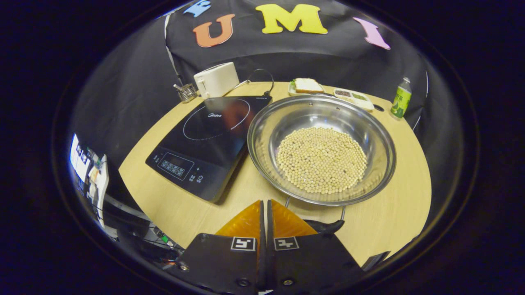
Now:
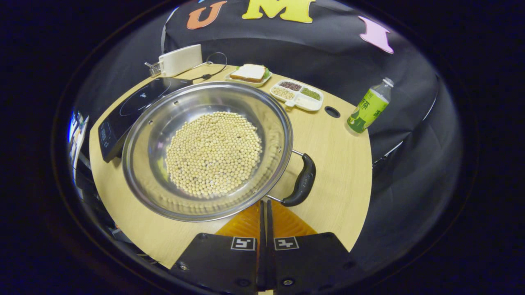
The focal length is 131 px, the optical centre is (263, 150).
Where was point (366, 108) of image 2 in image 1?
[401, 100]
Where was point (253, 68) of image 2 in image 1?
[306, 81]
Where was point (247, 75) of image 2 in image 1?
[311, 88]
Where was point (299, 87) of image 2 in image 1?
[349, 93]
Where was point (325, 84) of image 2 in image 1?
[353, 86]
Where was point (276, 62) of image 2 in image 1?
[311, 73]
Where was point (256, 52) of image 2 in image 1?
[289, 66]
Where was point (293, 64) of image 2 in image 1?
[326, 73]
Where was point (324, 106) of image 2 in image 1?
[372, 105]
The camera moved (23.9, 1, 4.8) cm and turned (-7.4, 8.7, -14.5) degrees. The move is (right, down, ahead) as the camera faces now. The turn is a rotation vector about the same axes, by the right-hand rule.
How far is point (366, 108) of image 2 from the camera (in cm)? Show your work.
In image 1: (401, 100)
Lens distortion: too large to triangulate
Estimated depth ≈ 24.0 cm
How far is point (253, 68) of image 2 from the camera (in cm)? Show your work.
In image 1: (306, 81)
Lens distortion: too large to triangulate
Estimated depth ≈ 40.9 cm
